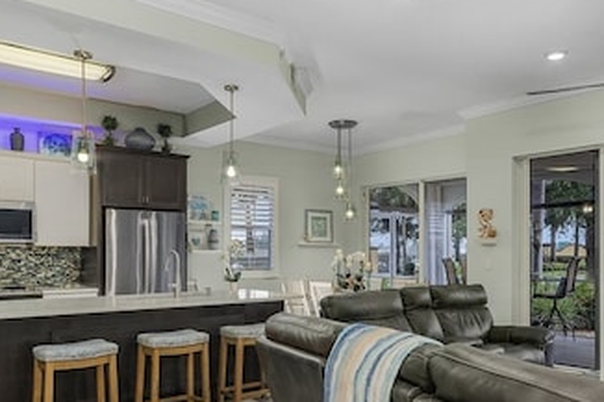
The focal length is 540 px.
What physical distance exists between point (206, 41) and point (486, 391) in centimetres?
316

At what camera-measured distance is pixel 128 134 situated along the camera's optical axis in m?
6.37

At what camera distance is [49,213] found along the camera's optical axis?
19.4 feet

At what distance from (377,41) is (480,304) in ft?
9.02

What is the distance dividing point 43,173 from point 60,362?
9.73 feet

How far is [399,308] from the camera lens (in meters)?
4.90

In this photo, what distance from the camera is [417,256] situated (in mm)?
7897

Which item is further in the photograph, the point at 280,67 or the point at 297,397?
the point at 280,67

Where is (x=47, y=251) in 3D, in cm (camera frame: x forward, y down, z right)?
(616, 57, -274)

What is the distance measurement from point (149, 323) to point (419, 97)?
361cm

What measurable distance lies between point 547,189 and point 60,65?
4.94 m

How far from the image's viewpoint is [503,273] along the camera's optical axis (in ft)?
19.4

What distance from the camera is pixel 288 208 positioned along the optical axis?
321 inches

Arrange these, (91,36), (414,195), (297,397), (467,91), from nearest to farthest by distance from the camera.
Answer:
(297,397), (91,36), (467,91), (414,195)

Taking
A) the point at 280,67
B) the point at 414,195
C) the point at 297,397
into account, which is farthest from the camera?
the point at 414,195

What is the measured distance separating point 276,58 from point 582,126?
315cm

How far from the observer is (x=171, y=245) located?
6.41m

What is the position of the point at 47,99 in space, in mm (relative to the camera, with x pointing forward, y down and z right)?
(6055, -1035, -2629)

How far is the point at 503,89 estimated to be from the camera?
221 inches

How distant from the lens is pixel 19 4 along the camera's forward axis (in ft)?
10.8

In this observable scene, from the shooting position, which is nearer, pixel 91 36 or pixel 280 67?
pixel 91 36

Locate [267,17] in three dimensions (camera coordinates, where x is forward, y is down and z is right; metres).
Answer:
(4.07, -1.30, -0.23)
